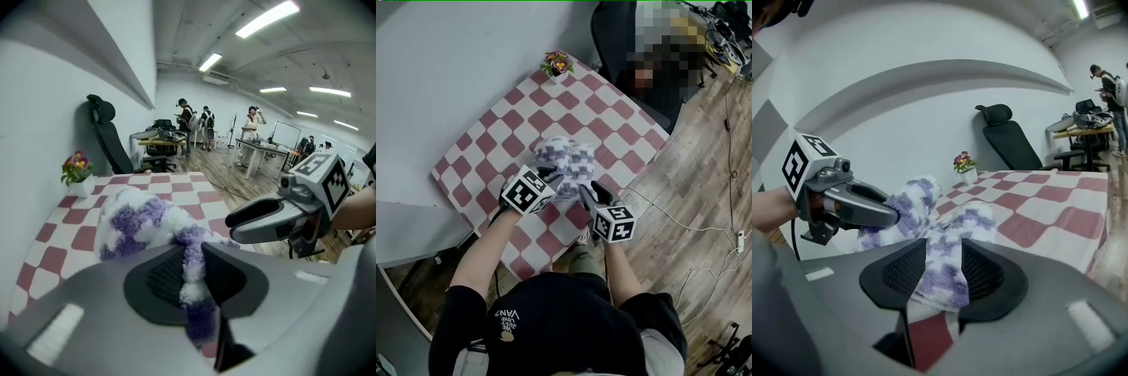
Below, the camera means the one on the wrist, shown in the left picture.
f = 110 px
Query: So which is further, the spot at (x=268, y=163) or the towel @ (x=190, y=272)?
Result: spot at (x=268, y=163)
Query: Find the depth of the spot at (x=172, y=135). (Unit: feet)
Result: 4.5
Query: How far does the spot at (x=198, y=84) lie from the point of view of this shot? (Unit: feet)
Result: 11.4
